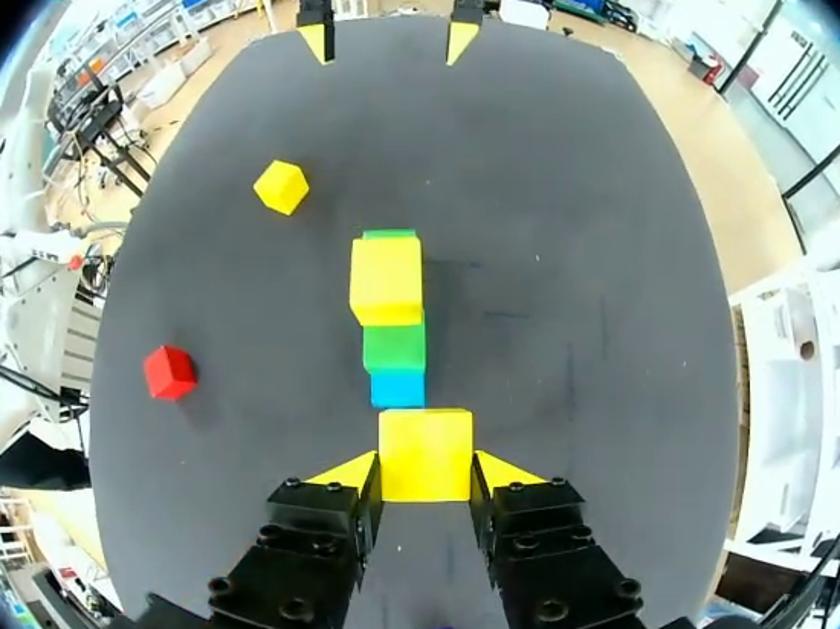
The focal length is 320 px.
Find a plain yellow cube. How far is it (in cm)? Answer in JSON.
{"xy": [425, 445], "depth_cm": 9.9}
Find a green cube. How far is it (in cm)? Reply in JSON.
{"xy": [391, 348], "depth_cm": 15.6}
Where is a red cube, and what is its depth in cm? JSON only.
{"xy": [171, 379], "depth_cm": 17.2}
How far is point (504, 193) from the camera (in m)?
0.25
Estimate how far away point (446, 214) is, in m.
0.24
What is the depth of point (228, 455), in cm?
19.1
